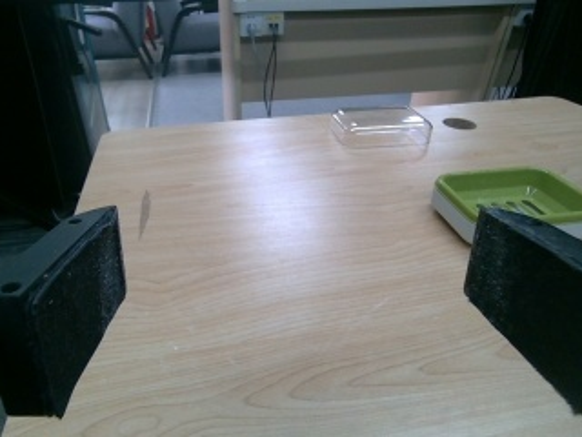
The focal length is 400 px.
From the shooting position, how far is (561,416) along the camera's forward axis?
0.249 metres

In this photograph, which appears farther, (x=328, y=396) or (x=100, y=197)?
(x=100, y=197)

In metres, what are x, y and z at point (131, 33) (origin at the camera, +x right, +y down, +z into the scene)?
(-1.226, -1.424, 2.928)

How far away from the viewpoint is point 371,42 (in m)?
1.651

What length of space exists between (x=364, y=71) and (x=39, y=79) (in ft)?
4.100

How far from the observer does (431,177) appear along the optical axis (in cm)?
49.5

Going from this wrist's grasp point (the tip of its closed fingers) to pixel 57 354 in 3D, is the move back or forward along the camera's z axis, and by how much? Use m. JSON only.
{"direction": "back", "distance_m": 0.050}

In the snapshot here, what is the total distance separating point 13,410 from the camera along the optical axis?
0.061 meters

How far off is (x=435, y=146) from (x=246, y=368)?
437 mm

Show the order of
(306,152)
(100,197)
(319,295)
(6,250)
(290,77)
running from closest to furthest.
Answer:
(319,295) < (100,197) < (306,152) < (6,250) < (290,77)

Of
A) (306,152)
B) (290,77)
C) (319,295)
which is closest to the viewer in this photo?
(319,295)

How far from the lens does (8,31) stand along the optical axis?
109.5cm

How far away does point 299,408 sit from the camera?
0.797 ft

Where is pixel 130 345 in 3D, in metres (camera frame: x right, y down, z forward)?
(-0.116, 0.091, 0.274)

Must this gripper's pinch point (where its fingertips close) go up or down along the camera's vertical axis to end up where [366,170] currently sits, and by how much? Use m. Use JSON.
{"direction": "up", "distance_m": 0.068}

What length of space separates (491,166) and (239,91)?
1.303 m

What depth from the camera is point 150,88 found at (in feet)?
9.080

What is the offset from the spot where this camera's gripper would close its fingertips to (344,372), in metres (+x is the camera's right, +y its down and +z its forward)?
(0.036, 0.094, 0.152)

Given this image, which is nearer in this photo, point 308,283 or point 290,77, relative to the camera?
point 308,283

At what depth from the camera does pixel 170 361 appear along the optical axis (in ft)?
0.869

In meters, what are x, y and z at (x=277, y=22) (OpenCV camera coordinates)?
(-0.055, -0.755, 1.521)

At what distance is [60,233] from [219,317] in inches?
9.24

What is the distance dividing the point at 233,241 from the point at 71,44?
1421mm

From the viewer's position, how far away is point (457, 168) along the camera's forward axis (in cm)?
52.0

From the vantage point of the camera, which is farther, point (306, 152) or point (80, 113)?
point (80, 113)

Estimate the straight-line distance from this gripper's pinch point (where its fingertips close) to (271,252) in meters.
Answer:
0.256

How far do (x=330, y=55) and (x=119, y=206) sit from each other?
1424 mm
